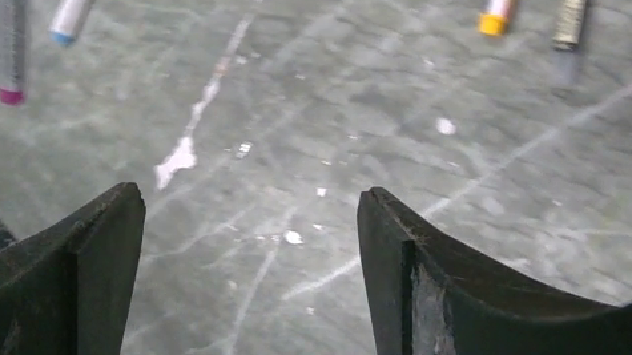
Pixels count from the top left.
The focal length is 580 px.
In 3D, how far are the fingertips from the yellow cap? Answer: 14.7 centimetres
